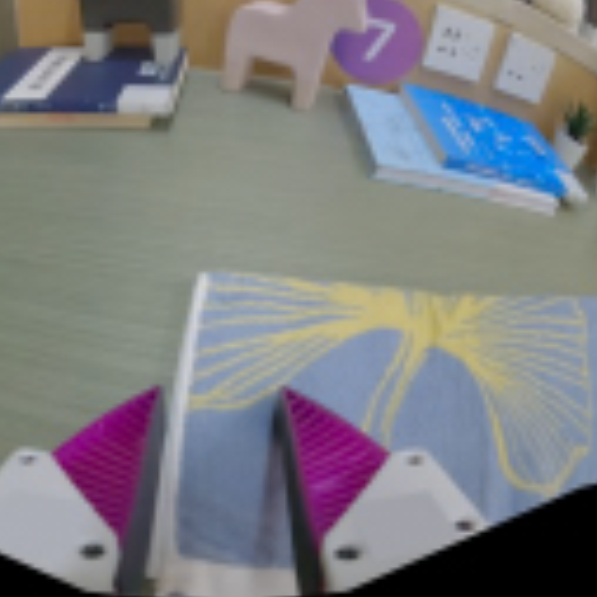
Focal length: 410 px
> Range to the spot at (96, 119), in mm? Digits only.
314
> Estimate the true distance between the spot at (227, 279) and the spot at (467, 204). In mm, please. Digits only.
253
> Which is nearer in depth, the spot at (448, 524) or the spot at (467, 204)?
spot at (448, 524)
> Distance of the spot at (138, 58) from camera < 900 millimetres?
yes
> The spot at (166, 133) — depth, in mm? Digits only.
338
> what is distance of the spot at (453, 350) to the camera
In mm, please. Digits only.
248
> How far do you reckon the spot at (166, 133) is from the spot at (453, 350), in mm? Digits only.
298
